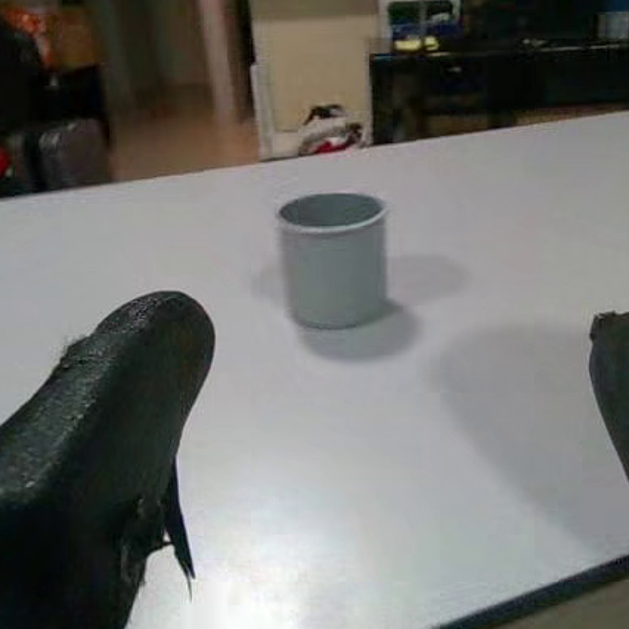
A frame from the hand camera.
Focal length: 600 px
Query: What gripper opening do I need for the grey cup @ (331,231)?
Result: My estimate is 6.8 cm.
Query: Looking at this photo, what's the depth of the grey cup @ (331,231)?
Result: Close to 37.6 cm.
